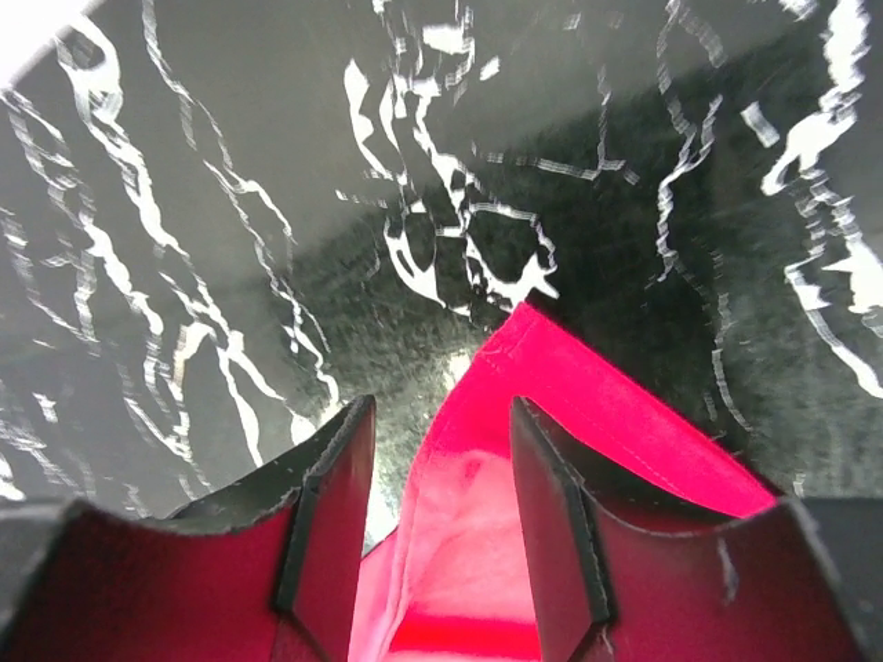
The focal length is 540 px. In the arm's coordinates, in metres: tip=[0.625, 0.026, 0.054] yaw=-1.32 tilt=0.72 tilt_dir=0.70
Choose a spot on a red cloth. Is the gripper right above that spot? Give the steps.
Red cloth: pixel (443, 586)
Where the gripper would land: (461, 388)
Gap right in the picture ≈ -0.013 m
Gap up in the picture ≈ -0.086 m
Picture right, in the arm's axes = (cos(yaw), sin(yaw)) = (cos(-1.32), sin(-1.32)) = (0.248, -0.969)
Picture up, in the arm's axes = (-sin(yaw), cos(yaw)) = (0.969, 0.248)
Move = gap right × picture right + gap up × picture up = -0.013 × (0.248, -0.969) + (-0.086) × (0.969, 0.248) = (-0.087, -0.009) m
Target = tip + move = (0.625, 0.026) + (-0.087, -0.009) = (0.538, 0.017) m
Length of the move = √((-0.087)² + (-0.009)²) = 0.087 m
Lined up (within 0.02 m)? 0.087 ≥ 0.02, so no
